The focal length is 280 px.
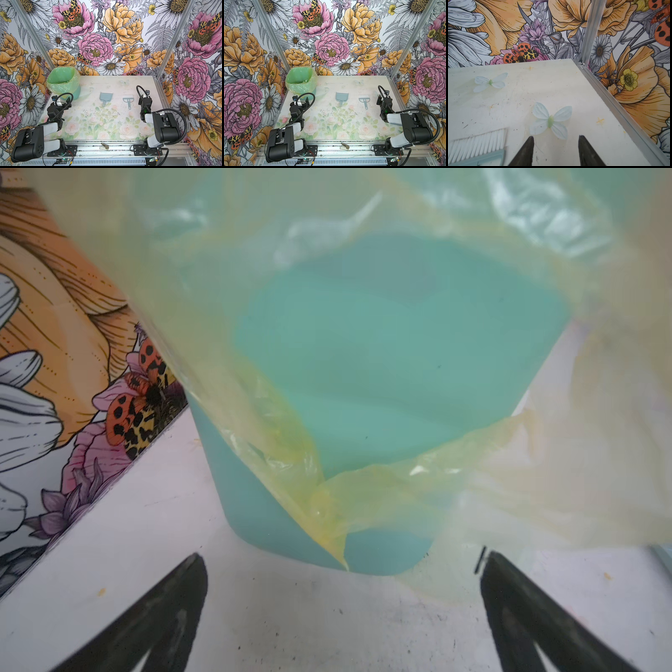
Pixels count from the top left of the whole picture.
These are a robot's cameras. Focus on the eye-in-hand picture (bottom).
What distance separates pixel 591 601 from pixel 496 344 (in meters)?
0.25

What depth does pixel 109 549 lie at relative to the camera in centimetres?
22.6

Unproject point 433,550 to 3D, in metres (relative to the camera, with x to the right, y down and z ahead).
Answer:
(0.085, 0.106, 0.244)

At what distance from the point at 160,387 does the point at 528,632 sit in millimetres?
417

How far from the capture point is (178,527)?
0.799ft

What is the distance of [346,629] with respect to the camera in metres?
0.20

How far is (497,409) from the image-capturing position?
114 millimetres

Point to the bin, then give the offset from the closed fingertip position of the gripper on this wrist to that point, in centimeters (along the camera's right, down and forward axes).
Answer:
(389, 364), offset (1.7, -6.7, 0.7)

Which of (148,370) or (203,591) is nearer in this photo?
(203,591)

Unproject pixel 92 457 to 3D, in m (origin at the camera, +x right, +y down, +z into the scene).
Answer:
(-0.247, 0.036, 0.298)

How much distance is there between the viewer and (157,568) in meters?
0.22

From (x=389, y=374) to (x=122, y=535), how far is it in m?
0.25

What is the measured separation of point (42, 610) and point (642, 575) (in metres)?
0.46

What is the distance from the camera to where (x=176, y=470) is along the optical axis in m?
0.29

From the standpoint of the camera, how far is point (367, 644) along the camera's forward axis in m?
0.19

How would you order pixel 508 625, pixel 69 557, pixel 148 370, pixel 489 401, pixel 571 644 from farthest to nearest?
1. pixel 148 370
2. pixel 69 557
3. pixel 489 401
4. pixel 508 625
5. pixel 571 644

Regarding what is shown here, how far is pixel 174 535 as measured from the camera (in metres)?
0.24

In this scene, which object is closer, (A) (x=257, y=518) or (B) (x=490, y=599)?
(B) (x=490, y=599)
